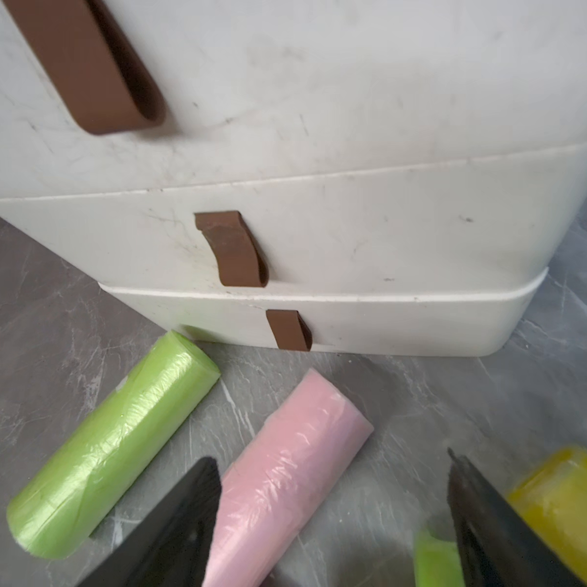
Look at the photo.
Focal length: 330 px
Estimate the distance that separates the green roll at (71,494) and the plain pink roll at (280,480).
13.0 cm

Teleop here, how wide is the green roll at (71,494) so I can set the jaws?
4.7 cm

what is distance of the plain pink roll at (280,480) to the camera
16.8 cm

Give me the range from the camera to the green roll at (71,494).
19.3 cm

